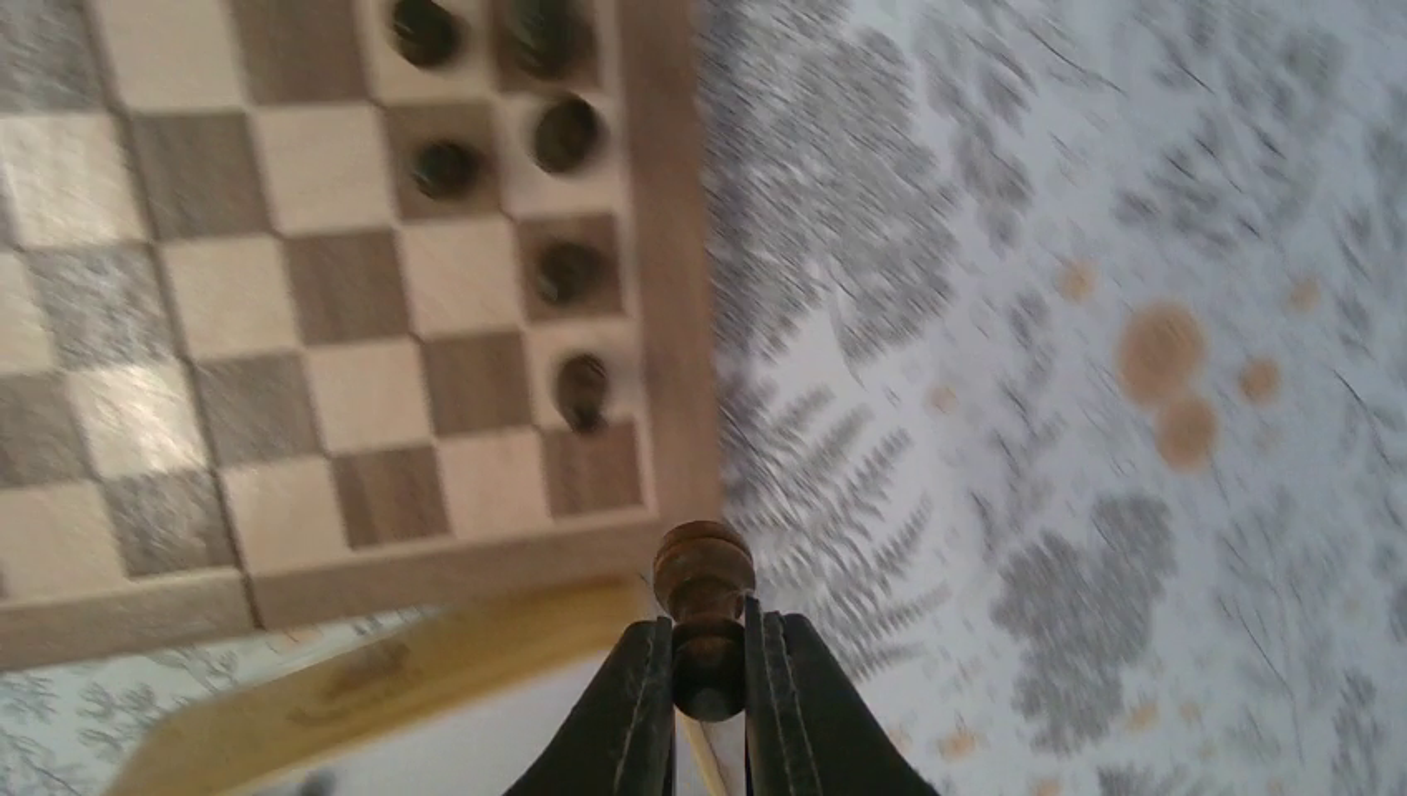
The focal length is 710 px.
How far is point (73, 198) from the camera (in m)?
0.173
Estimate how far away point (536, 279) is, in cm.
20.1
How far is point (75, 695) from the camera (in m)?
0.230
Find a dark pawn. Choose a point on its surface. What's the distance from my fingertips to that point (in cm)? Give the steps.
Where the fingertips would meet: at (721, 657), depth ≈ 9.5 cm
Dark pawn: at (569, 125), depth ≈ 18.4 cm
Ahead = object depth - fingertip depth = 18.4 - 9.5 = 8.9 cm
Right of the fingertips ≈ -3.7 cm
Down from the fingertips ≈ -10.6 cm
Straight-line distance = √(ahead² + right² + down²) = √(8.9² + (-3.7)² + (-10.6)²) = 14.3 cm
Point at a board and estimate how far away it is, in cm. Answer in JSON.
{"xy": [296, 455], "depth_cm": 20.0}
